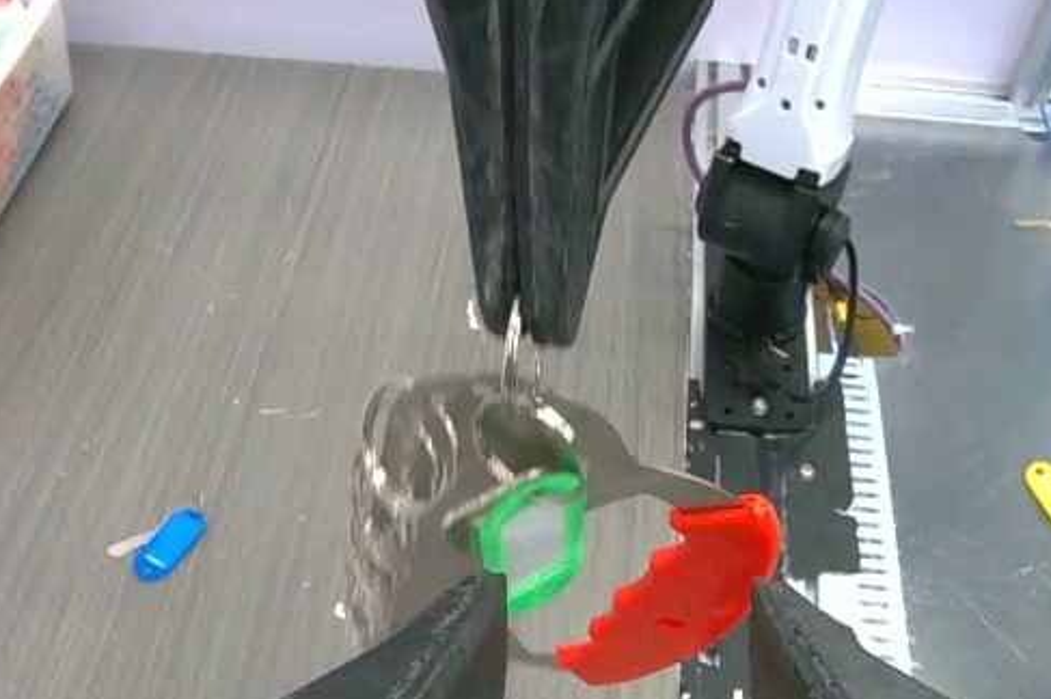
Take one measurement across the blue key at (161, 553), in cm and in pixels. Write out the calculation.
Real size ≈ 4.7 cm
Endpoints: (142, 577), (198, 511)
Size in pixels = sqrt((198 - 142)^2 + (577 - 511)^2) = 87 px
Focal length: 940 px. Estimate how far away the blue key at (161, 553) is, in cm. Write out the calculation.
Distance from the camera = focal length * real size / size in pixels = 940 * 4.7 / 87 = 50.8 cm
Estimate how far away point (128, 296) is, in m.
0.641
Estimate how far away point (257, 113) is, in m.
0.762
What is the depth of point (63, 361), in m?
0.606
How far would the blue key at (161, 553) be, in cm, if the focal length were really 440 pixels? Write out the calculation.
Distance from the camera = focal length * real size / size in pixels = 440 * 4.7 / 87 = 23.8 cm
